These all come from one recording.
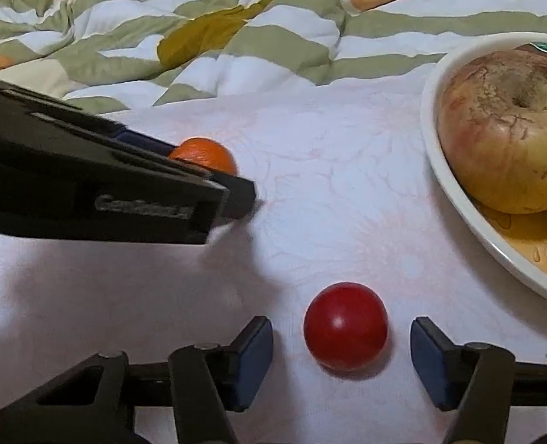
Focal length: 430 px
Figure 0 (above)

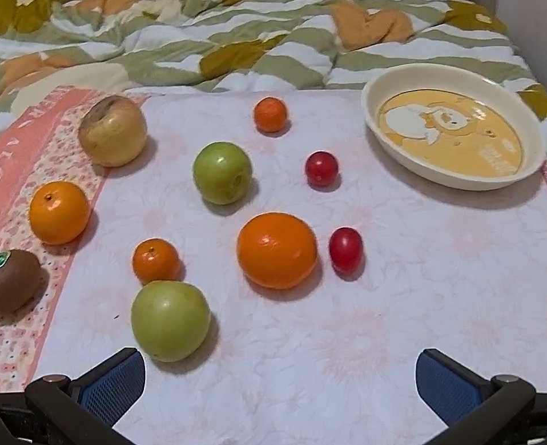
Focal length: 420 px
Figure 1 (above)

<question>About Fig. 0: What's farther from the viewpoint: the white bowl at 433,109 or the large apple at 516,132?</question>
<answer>The white bowl is the farther one.</answer>
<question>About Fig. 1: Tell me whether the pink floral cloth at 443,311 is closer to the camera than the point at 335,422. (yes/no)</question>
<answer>No.</answer>
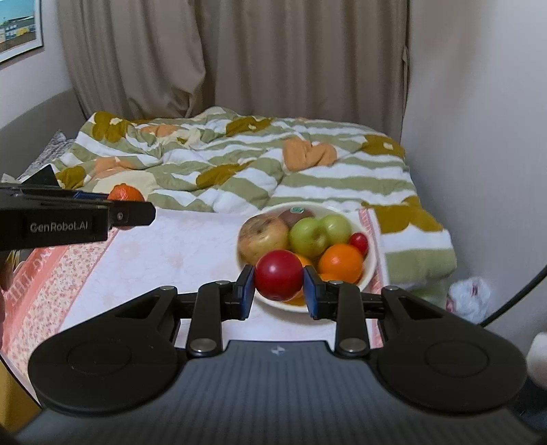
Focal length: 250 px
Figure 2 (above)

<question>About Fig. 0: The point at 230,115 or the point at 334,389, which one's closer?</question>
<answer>Closer: the point at 334,389</answer>
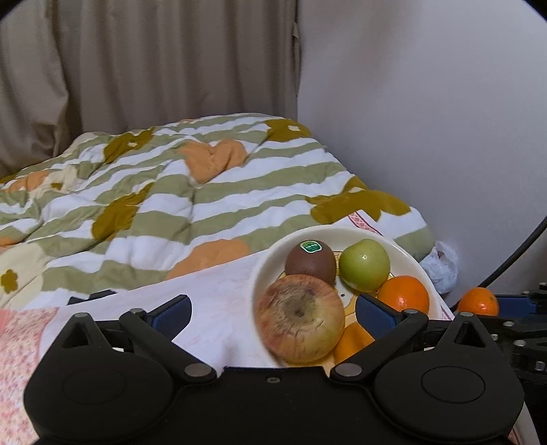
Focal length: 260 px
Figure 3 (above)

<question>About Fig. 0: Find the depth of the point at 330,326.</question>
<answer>14.6 cm from the camera.</answer>
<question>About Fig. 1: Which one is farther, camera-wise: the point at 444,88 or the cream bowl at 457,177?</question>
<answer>It would be the point at 444,88.</answer>
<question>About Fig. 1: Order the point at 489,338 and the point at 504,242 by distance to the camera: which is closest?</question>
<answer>The point at 489,338 is nearer.</answer>
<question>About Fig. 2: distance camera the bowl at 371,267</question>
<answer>I'd say 31.6 cm.</answer>
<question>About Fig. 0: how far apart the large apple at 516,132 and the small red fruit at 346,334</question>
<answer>It's about 9.7 cm.</answer>
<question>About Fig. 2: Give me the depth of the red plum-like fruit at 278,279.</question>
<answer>Close to 13.0 cm.</answer>
